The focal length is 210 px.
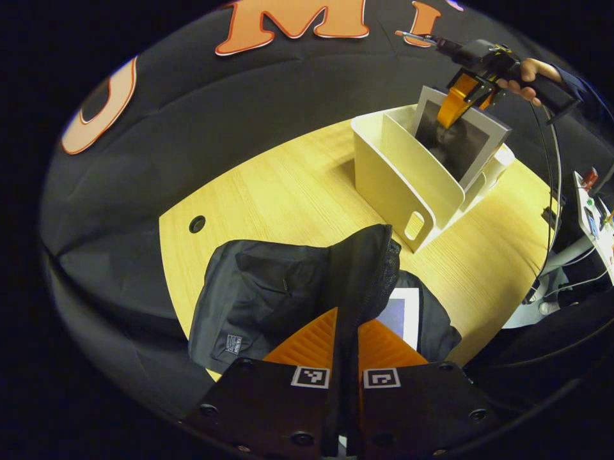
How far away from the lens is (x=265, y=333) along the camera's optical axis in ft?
0.930

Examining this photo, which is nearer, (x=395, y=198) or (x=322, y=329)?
(x=322, y=329)

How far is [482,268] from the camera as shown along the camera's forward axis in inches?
12.12

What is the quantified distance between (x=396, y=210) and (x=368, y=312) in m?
0.271

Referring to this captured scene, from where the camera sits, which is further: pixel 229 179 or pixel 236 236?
pixel 229 179

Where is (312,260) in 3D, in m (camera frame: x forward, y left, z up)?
(0.343, -0.008, -0.058)

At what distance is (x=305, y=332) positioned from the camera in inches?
4.11

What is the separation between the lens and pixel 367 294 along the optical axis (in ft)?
0.404

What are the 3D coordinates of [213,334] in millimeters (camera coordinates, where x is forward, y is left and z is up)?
(271, 162, -189)

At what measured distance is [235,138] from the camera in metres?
0.478

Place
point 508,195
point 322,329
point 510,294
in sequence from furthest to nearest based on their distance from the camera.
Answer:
1. point 508,195
2. point 510,294
3. point 322,329

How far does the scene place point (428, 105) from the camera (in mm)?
246

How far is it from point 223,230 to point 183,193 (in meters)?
0.232

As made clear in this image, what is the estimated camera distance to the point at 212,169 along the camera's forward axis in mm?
531

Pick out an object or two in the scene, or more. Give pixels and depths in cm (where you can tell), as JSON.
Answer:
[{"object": "grey-covered book", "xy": [456, 143], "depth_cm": 24.2}, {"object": "white bookshelf", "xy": [396, 172], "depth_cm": 26.9}, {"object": "black schoolbag", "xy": [255, 294], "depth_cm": 31.2}, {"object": "blue cover", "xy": [401, 315]}, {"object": "wooden table", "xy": [294, 185], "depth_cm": 50.3}]

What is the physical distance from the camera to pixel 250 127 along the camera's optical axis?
1.540 ft

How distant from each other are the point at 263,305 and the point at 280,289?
0.134 ft

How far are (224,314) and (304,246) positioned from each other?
19.6 cm
